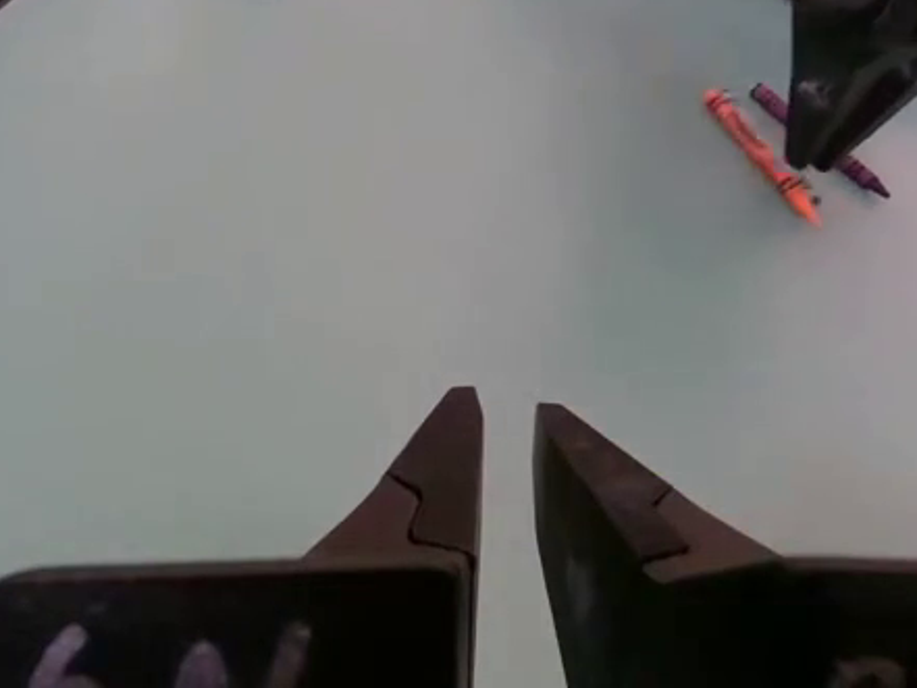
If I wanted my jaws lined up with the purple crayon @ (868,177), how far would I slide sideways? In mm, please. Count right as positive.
197
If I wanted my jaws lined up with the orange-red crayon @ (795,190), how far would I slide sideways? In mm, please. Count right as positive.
149
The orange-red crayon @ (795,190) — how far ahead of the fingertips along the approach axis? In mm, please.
218
